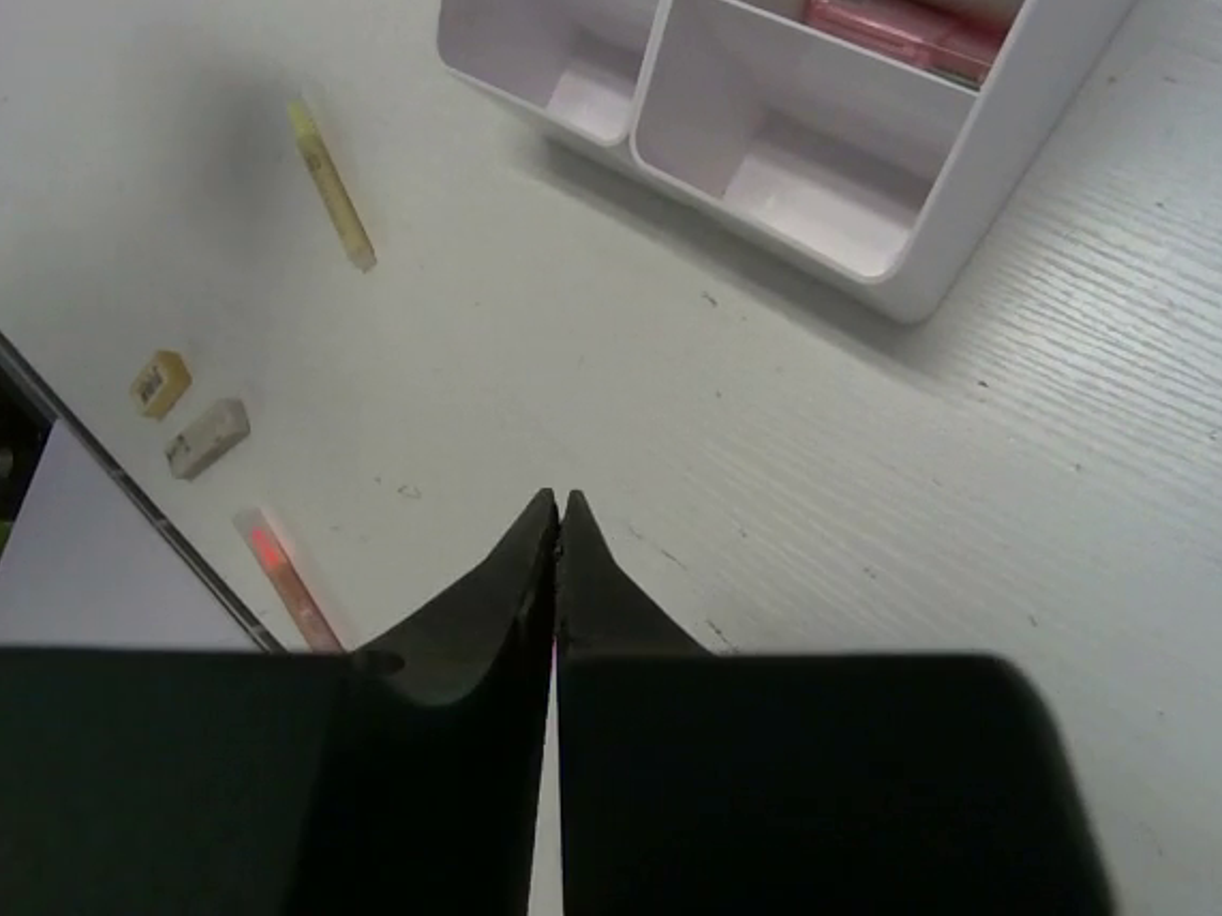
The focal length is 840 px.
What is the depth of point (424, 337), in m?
0.385
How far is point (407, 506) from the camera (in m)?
0.381
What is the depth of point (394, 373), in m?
0.392
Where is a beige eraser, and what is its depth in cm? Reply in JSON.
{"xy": [163, 379], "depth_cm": 45.6}
